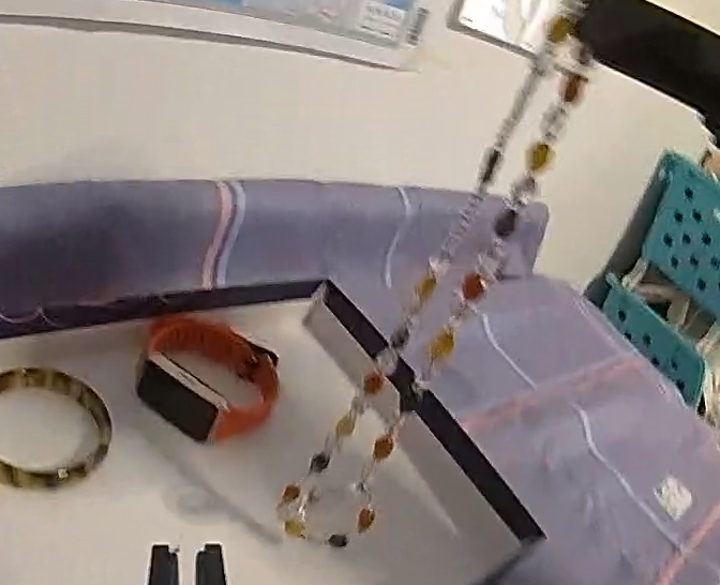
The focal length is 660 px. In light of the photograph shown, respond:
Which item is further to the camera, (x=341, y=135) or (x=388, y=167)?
(x=388, y=167)

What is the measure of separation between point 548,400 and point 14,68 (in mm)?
381

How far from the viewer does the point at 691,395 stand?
2.953ft

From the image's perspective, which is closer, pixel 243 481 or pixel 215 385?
pixel 243 481

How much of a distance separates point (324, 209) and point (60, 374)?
24.1 centimetres

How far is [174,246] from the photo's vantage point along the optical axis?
379mm

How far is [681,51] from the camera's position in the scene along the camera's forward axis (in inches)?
5.31

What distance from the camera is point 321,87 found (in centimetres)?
41.9

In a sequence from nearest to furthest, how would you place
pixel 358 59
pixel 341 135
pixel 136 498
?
pixel 136 498 → pixel 358 59 → pixel 341 135

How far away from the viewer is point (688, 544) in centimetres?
38.3

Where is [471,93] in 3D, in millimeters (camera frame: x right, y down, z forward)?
(98, -164, 525)

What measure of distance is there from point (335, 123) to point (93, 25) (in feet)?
0.631

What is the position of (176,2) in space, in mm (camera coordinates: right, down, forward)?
(-86, -155, 313)

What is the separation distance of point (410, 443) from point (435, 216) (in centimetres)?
25.9

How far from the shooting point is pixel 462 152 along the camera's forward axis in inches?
22.28

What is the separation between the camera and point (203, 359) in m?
0.319

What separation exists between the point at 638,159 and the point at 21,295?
31.33 inches

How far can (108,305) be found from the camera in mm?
283

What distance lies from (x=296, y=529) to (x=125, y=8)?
26.1 cm

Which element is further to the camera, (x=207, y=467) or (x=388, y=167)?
(x=388, y=167)

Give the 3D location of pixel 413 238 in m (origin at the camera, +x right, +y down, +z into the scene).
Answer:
(0.045, -0.045, 0.543)

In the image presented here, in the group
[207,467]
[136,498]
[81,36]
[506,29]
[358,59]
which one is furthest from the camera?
[506,29]

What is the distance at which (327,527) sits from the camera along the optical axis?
27.0 centimetres
